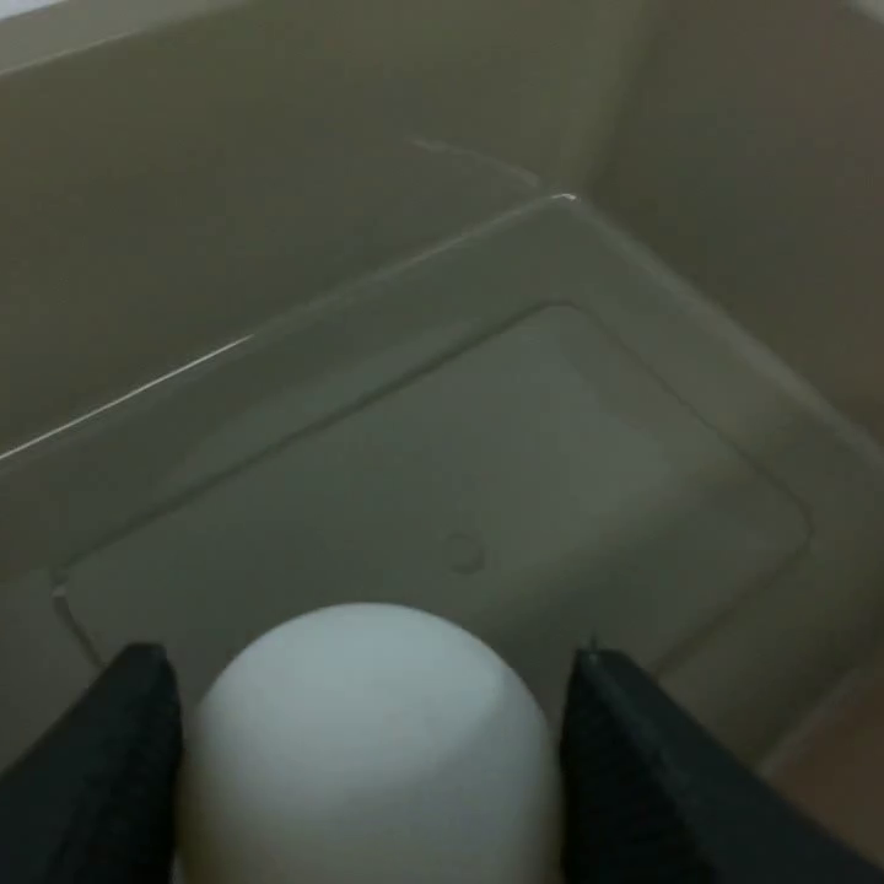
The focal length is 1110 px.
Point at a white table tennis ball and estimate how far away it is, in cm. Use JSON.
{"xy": [368, 769], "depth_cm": 10.1}
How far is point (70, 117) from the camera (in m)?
0.222
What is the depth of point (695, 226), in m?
0.339
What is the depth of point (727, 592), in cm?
29.6
